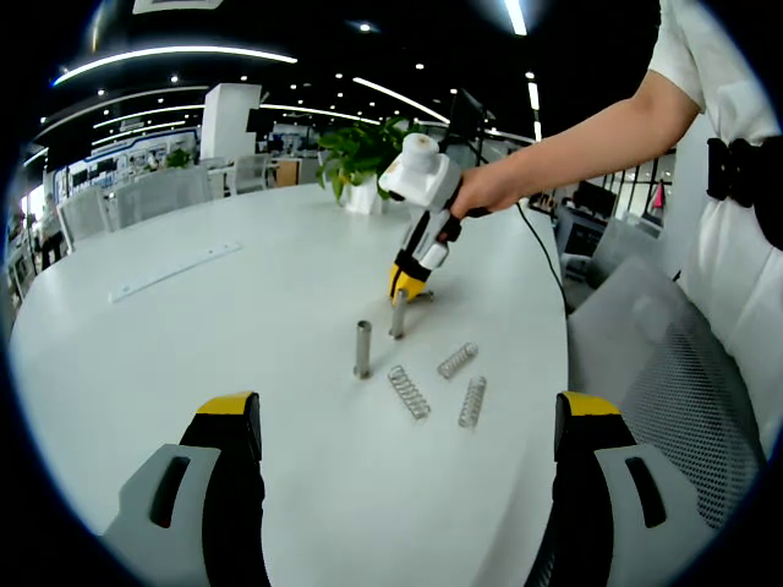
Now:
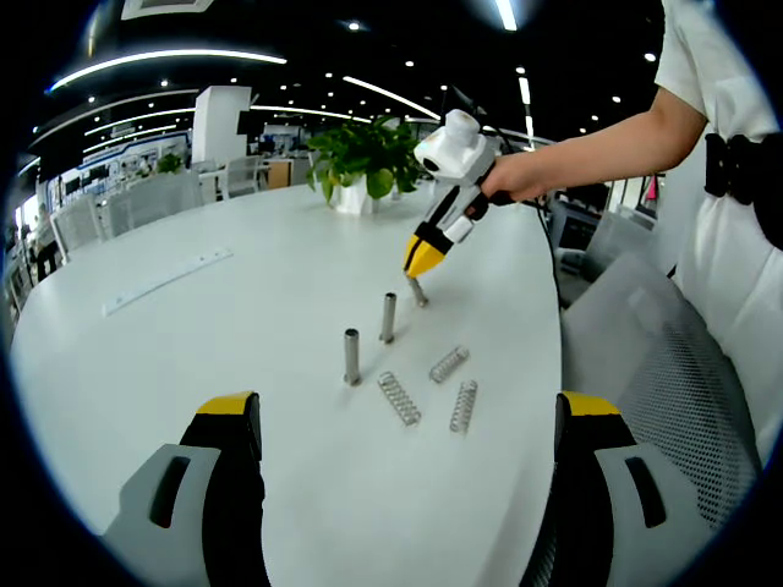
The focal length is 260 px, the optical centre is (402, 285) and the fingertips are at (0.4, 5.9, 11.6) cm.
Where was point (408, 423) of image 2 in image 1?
[417, 417]
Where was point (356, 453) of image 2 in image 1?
[364, 446]
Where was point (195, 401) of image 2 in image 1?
[198, 399]
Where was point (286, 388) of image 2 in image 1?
[293, 383]
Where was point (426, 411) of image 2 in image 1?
[435, 406]
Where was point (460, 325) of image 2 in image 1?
[468, 324]
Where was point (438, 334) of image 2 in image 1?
[446, 331]
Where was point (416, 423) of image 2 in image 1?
[425, 418]
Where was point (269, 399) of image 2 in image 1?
[274, 394]
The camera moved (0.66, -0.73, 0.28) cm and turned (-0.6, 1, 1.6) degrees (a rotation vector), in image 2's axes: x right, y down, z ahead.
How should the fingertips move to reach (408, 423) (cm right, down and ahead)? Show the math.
Match in image 1: (417, 417)
Lens distortion: too large to triangulate
Depth ~ 19.2 cm
Right of the camera ~ 0.5 cm
Down from the camera ~ 11.3 cm
From the fingertips = (right, down, depth) - fingertips = (0.5, 11.3, 19.2) - (0.4, 5.9, 11.6) = (0.1, 5.4, 7.6) cm
Between the fingers? no
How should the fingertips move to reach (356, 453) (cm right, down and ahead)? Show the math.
Match in image 1: (364, 446)
Lens distortion: too large to triangulate
Depth ~ 16.2 cm
Right of the camera ~ -3.4 cm
Down from the camera ~ 12.4 cm
From the fingertips = (right, down, depth) - fingertips = (-3.4, 12.4, 16.2) - (0.4, 5.9, 11.6) = (-3.8, 6.5, 4.6) cm
Between the fingers? no
